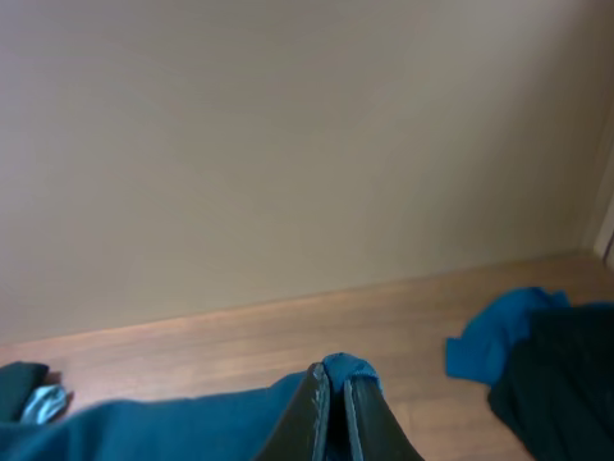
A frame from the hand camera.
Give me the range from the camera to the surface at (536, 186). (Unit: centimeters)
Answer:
76.6 cm.
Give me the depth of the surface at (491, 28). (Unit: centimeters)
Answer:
58.7 cm.
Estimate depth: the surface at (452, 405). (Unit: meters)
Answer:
0.662 m.
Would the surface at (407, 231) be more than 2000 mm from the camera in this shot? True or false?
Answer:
False.
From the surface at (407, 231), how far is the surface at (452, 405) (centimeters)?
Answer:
33.0 cm.
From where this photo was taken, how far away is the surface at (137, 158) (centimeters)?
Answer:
70.5 cm.
